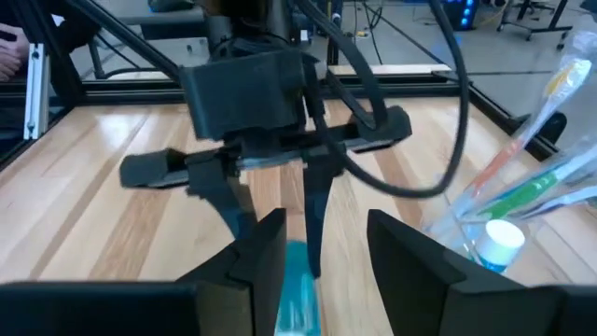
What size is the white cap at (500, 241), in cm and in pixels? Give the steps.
Physical size ≈ 2.9 cm
Endpoints: (489, 262), (510, 223)
Size in the image = sqrt((510 - 489)^2 + (262 - 223)^2) = 44 px
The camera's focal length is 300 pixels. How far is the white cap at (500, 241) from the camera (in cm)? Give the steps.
Depth = focal length * physical size / size in the image = 300 * 2.9 / 44 = 19.8 cm
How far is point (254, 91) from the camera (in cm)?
13.3
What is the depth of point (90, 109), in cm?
52.7
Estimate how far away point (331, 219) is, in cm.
33.0
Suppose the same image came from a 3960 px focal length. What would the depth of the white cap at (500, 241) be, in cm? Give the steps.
Depth = focal length * physical size / size in the image = 3960 * 2.9 / 44 = 261.0 cm
